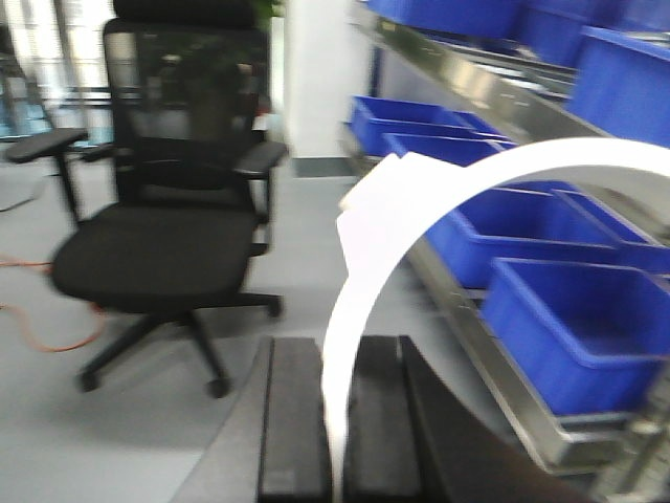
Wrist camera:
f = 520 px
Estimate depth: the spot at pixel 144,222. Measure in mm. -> It's about 1443 millimeters away.
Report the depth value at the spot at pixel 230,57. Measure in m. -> I'd say 1.606 meters.
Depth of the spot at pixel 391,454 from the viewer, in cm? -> Around 7.9 centimeters.
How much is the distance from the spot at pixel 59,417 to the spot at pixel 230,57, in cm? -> About 113.9 centimeters.
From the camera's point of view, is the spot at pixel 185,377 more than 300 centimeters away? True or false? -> false
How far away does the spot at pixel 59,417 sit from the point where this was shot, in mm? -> Around 1400 millimeters.
